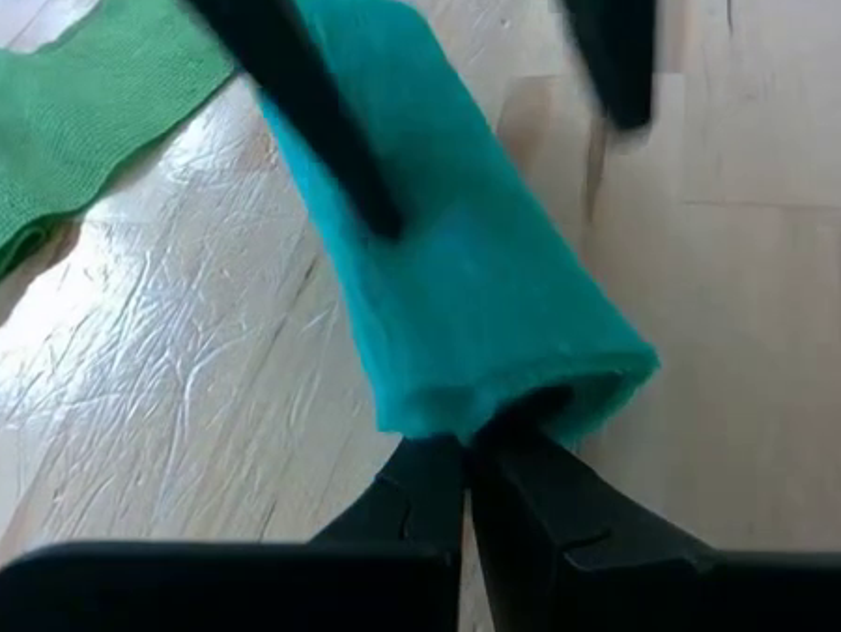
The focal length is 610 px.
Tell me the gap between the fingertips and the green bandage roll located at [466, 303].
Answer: 2.8 centimetres
